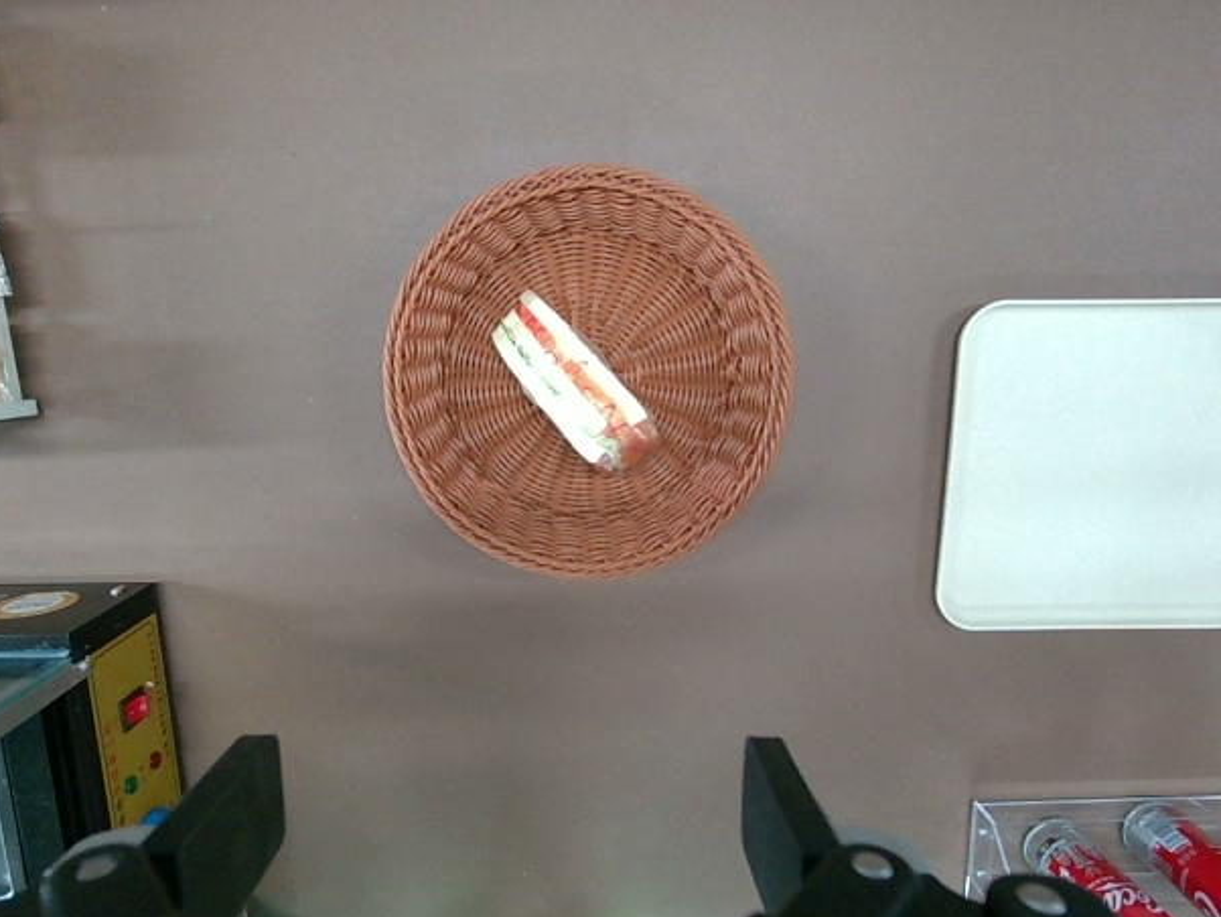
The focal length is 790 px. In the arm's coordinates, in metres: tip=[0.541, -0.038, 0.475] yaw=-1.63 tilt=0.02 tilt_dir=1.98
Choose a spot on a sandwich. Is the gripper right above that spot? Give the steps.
Sandwich: pixel (572, 382)
Going straight down, the gripper lands at: (570, 460)
Error right in the image ≈ 0.003 m
Error up in the image ≈ 0.063 m
Image right, in the arm's axes = (cos(yaw), sin(yaw)) = (cos(-1.63), sin(-1.63)) = (-0.059, -0.998)
Image up, in the arm's axes = (-sin(yaw), cos(yaw)) = (0.998, -0.059)
Move = error right * image right + error up * image up = 0.003 * (-0.059, -0.998) + 0.063 * (0.998, -0.059) = (0.063, -0.007) m
New position = tip + move = (0.541, -0.038) + (0.063, -0.007) = (0.604, -0.045) m
Distance to move = sqrt(0.063^2 + (-0.007)^2) = 0.063 m
Lined up (within 0.02 m)? 0.063 >= 0.02, so no
